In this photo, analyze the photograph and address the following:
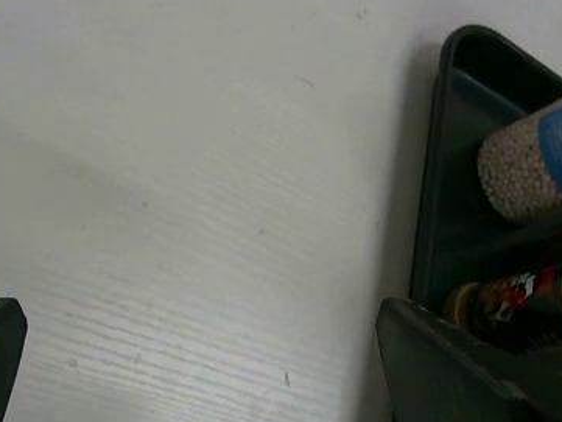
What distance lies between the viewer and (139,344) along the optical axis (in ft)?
0.73

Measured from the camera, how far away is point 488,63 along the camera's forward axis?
0.38 meters

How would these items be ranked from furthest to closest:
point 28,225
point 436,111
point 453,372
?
1. point 436,111
2. point 28,225
3. point 453,372

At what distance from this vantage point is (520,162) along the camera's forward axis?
33.6 centimetres

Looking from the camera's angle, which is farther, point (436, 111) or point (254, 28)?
point (436, 111)

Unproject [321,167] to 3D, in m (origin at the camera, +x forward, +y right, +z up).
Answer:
(0.301, 0.019, 0.021)

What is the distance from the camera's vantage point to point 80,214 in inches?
8.97

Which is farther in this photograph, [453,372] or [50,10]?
[50,10]

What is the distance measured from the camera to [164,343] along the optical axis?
229 millimetres

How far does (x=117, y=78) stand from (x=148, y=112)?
19 mm

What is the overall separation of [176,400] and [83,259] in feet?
0.21

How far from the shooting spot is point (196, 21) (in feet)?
0.95

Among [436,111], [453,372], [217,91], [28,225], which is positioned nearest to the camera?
[453,372]

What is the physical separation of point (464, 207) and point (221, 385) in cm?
18.0

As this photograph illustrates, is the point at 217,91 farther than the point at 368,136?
No

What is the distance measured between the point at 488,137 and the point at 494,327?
129mm

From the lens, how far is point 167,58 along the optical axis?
27.2 centimetres

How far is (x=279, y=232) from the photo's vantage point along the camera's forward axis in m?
0.28

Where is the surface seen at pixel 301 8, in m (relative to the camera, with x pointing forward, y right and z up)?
(0.329, 0.010, 0.106)

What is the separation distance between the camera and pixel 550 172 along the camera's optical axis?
325 mm

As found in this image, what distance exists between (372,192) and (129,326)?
0.15 meters

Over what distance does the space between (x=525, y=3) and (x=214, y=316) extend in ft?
1.12

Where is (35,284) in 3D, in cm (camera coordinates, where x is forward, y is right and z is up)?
(21.0, -8.9, -2.6)
